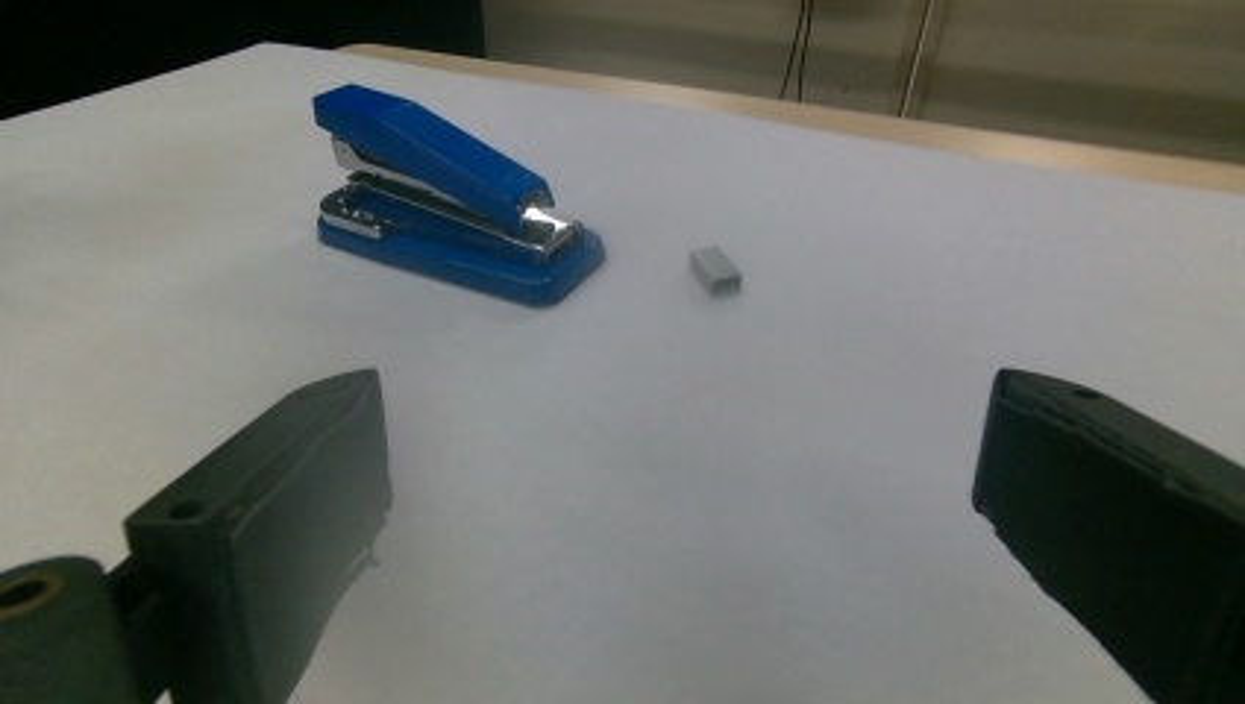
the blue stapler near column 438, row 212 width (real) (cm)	5.7
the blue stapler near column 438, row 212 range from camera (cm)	26.5
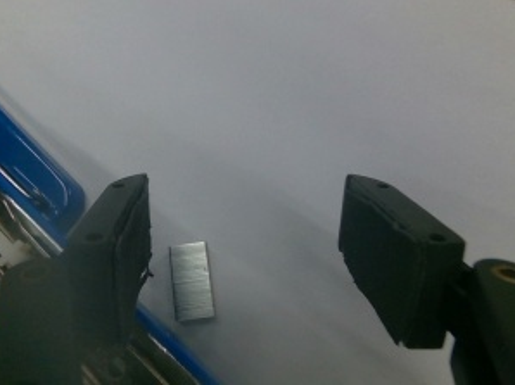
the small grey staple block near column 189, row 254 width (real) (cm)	1.2
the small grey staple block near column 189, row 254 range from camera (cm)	12.8
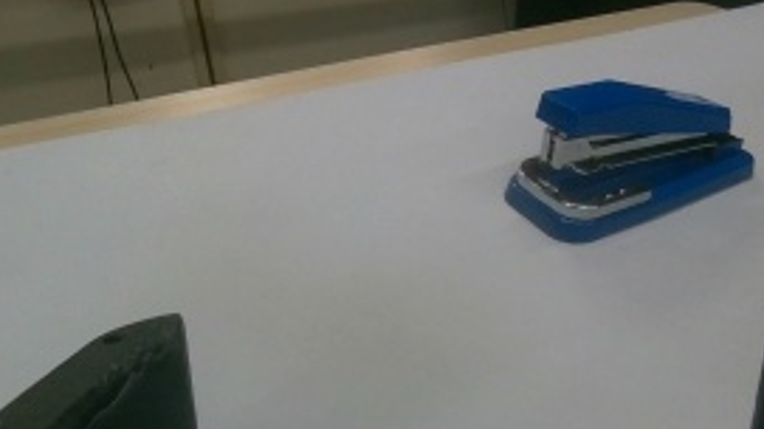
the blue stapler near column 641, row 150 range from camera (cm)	29.3
